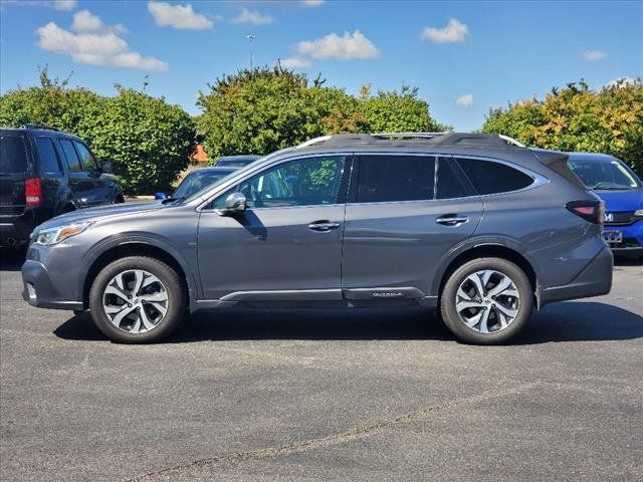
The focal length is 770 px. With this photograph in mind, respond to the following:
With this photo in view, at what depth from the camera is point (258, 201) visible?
655 cm

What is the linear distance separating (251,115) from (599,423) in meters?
17.2

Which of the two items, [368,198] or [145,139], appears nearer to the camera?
[368,198]

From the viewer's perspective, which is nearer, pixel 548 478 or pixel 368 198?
pixel 548 478

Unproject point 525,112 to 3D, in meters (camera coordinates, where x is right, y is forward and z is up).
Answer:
(5.88, 22.11, 3.68)

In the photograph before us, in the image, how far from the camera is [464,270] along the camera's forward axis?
21.3 feet

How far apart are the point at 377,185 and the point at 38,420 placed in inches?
130

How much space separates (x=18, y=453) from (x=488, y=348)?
379cm

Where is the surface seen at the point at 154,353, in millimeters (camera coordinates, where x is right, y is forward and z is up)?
(-1364, 6266, -921)

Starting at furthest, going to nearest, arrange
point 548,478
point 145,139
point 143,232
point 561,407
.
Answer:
point 145,139, point 143,232, point 561,407, point 548,478

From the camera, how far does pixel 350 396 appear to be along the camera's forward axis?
5.11m

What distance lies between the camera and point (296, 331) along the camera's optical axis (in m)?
7.07

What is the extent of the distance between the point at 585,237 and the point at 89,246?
4211 millimetres

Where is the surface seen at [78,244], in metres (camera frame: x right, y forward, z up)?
(-2.06, 6.51, -0.03)

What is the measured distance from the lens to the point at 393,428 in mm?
4520

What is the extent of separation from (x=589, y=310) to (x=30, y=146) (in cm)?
751

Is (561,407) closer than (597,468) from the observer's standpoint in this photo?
No

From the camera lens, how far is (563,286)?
258 inches

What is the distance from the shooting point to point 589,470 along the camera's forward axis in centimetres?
392

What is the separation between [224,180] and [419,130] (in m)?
16.0

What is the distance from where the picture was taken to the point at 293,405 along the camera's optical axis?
194 inches

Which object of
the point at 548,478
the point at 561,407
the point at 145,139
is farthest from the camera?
the point at 145,139

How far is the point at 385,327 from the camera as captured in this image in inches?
285
